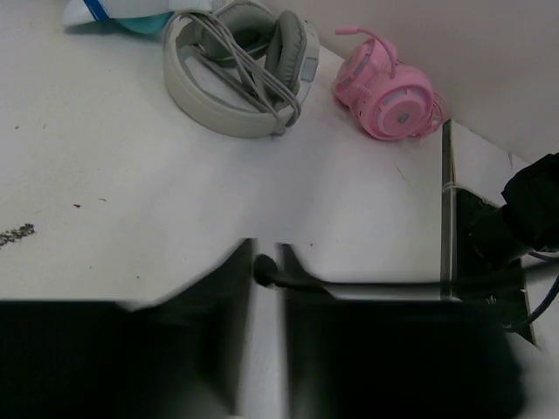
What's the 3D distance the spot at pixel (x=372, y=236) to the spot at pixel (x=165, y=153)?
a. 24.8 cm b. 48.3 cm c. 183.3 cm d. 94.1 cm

a

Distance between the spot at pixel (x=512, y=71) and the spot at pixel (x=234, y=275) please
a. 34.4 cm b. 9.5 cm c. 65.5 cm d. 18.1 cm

c

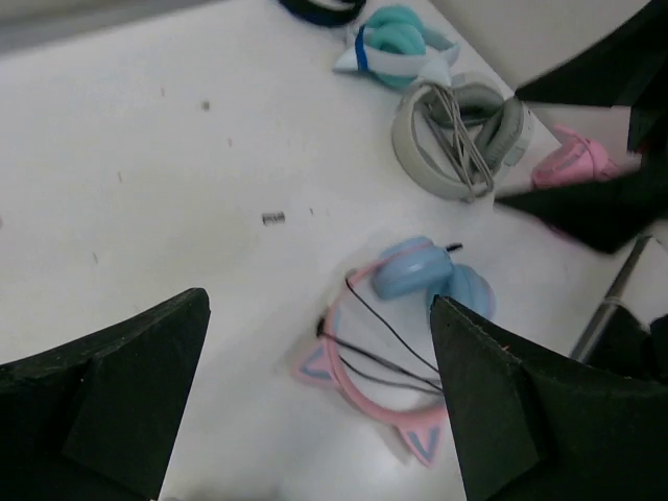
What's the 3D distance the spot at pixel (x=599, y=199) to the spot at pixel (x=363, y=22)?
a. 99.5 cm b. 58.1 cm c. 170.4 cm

b

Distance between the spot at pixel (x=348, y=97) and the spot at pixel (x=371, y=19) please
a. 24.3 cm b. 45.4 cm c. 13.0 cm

c

